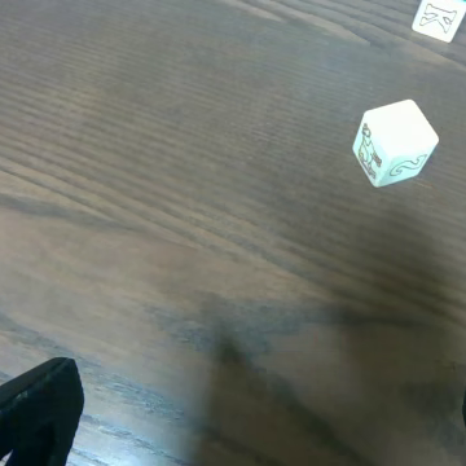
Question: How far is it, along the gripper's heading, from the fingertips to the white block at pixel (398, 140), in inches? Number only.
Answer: 5.4

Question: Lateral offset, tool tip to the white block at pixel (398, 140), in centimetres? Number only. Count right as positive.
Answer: 6.4

